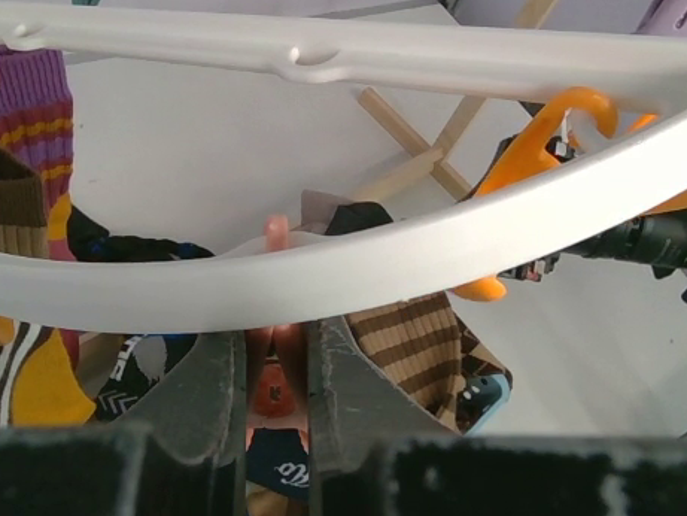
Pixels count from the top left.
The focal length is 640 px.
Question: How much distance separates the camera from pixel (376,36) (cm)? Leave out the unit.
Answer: 14

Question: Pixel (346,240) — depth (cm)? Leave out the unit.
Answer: 10

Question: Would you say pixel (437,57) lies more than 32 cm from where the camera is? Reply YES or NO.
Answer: NO

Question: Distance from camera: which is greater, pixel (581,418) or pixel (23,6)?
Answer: pixel (581,418)

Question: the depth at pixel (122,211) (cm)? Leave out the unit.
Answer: 66

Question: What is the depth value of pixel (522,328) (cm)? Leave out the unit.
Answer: 75

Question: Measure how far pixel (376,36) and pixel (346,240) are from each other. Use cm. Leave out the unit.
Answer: 6

